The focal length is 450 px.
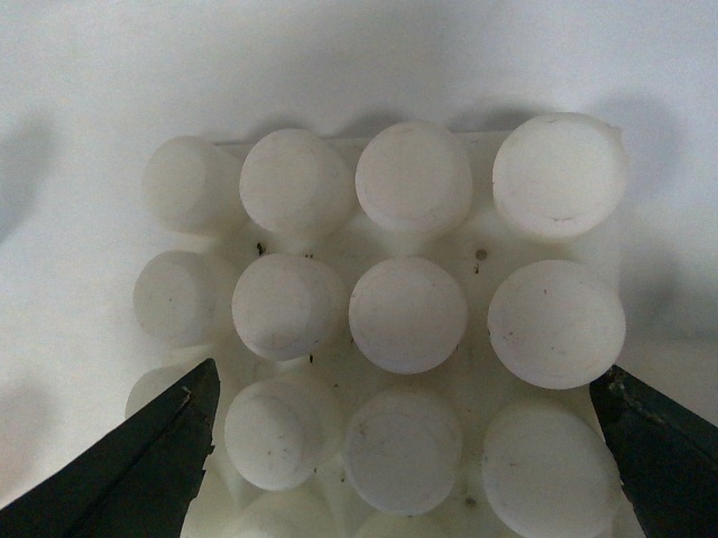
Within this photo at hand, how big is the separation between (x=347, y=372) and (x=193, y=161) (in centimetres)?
6.5

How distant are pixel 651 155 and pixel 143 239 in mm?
146

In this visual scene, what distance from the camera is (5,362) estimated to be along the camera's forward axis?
0.560 feet

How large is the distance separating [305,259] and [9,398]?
0.146 m

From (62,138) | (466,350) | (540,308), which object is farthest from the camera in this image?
(62,138)

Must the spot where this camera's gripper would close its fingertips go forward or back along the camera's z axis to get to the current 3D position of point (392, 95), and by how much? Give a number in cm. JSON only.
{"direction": "forward", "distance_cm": 1.9}

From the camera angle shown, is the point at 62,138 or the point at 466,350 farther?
the point at 62,138

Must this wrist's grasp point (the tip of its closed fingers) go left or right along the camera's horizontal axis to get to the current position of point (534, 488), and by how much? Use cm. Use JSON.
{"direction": "right", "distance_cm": 2.5}

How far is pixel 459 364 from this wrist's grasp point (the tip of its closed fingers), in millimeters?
16

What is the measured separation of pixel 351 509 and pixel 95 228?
0.126 meters

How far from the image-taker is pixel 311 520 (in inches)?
4.26

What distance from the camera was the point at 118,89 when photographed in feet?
0.505

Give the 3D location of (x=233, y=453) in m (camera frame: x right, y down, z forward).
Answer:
(-0.028, 0.040, 0.100)

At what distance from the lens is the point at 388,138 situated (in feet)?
0.310

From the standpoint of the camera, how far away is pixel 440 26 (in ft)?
0.379

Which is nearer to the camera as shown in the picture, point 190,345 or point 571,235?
point 571,235

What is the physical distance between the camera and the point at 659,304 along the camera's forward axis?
97 millimetres

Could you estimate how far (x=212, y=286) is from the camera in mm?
113

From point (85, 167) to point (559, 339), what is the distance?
163 millimetres

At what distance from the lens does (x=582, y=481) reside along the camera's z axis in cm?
8.1

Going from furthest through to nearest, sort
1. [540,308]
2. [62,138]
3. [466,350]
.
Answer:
1. [62,138]
2. [466,350]
3. [540,308]

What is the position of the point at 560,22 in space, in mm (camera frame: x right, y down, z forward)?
(48, -60, 106)

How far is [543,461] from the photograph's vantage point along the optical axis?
8.3cm

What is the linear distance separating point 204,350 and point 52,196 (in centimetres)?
9.7

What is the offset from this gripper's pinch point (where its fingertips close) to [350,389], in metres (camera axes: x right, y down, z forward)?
(-0.010, 0.006, 0.011)

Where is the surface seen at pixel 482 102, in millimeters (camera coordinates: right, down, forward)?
(31, -43, 111)
